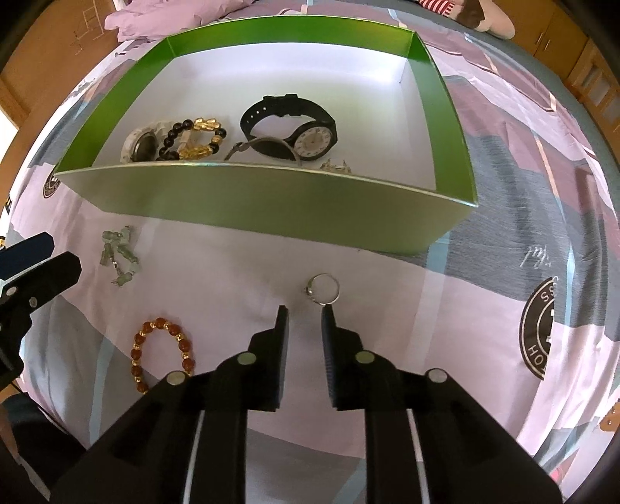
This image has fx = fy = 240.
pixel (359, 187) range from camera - 3.3 inches
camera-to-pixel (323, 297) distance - 5.5 inches
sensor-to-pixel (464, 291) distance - 5.4 inches
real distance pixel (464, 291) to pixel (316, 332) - 4.1 inches
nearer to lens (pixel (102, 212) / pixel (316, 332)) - pixel (316, 332)
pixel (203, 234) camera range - 6.0 inches
